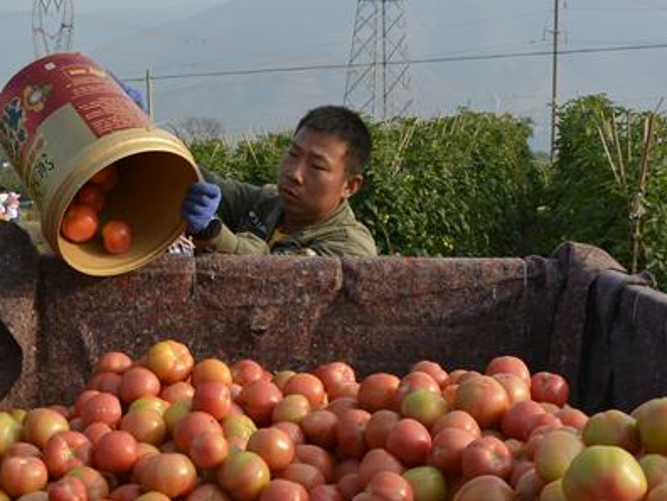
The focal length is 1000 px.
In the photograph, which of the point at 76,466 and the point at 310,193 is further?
the point at 310,193

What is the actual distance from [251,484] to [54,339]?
1.07 m

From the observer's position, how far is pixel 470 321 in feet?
11.2

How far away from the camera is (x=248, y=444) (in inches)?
108

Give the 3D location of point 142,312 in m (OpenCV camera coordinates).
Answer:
(-0.65, 0.21, 3.34)

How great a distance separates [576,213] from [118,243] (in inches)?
253

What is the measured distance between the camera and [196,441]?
8.95 feet

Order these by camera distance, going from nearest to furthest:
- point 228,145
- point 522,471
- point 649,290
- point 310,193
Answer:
point 522,471, point 649,290, point 310,193, point 228,145

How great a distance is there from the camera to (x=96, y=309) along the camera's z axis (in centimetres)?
331

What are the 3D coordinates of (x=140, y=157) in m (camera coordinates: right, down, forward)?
(-0.68, -0.33, 3.46)

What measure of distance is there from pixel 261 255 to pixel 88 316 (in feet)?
2.05

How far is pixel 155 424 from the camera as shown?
2.89 metres

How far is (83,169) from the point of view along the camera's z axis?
2.65 metres

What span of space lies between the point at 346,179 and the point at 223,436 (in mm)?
1528

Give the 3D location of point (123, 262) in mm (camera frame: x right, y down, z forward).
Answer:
(-692, 39, 3246)

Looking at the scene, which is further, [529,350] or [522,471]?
[529,350]

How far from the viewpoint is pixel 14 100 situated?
2.95m

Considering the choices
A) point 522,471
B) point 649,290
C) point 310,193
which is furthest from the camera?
point 310,193

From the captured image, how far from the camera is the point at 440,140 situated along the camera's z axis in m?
11.3

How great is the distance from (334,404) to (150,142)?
0.97 m

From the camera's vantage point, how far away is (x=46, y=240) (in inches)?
123

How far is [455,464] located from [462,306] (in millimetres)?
923

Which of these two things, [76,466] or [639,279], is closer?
[76,466]
